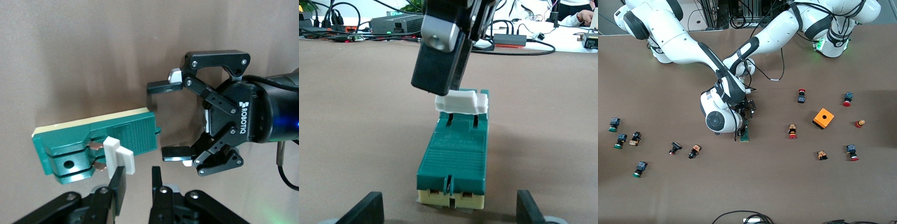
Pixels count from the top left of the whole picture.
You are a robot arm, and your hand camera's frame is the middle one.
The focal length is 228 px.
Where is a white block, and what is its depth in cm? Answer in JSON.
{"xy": [462, 102], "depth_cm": 17.8}
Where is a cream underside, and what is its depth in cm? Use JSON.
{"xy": [449, 197], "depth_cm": 14.9}
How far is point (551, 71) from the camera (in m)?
0.437
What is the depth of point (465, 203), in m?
0.149
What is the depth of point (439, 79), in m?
0.147
